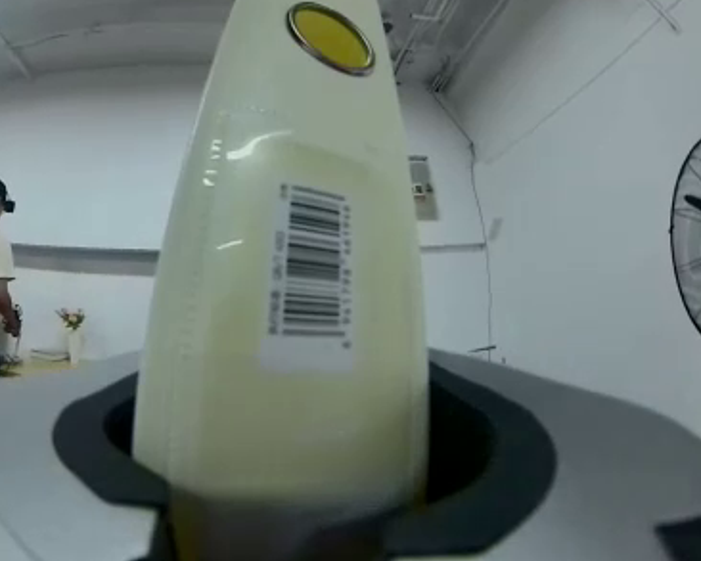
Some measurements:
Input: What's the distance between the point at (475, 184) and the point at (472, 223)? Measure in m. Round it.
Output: 0.35
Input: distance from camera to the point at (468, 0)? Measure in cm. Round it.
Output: 155
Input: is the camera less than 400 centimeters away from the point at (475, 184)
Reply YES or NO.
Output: YES
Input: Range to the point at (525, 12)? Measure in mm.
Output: 1370
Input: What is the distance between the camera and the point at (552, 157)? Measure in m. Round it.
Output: 1.61
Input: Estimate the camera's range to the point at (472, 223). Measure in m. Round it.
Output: 2.25
